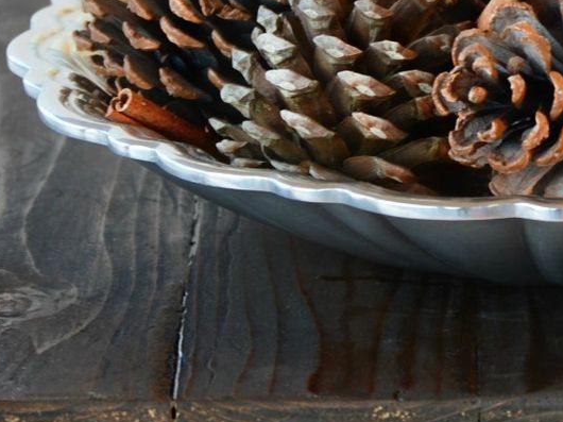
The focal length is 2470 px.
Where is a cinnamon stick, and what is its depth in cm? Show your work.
Position in the image: (156, 120)
Edges: (112, 100), (214, 146)
Size in pixels = √((214 - 112)² + (146 - 100)²) = 112 px
True size ≈ 3.0 cm
Depth = focal length · true size / size in pixels = 2470 · 3.0 / 112 = 66.2 cm
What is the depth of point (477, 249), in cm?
64.3
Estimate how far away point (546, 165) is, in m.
0.63
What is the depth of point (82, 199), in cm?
75.2
